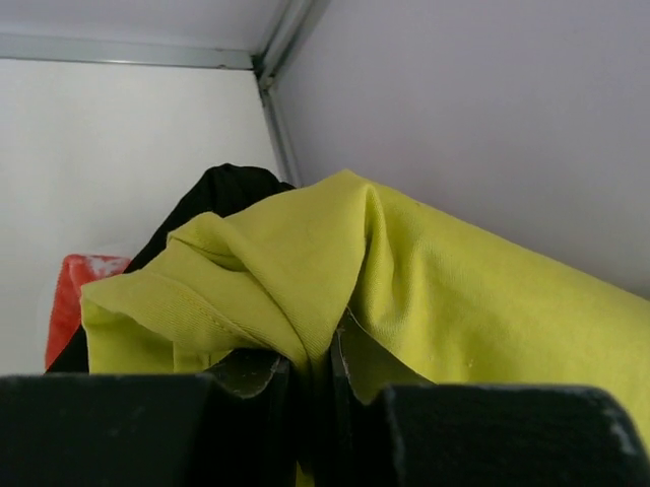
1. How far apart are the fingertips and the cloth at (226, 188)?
about 6.8 centimetres
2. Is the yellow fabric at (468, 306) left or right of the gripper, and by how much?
5.4 centimetres to the right
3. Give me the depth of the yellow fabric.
about 13.8 centimetres
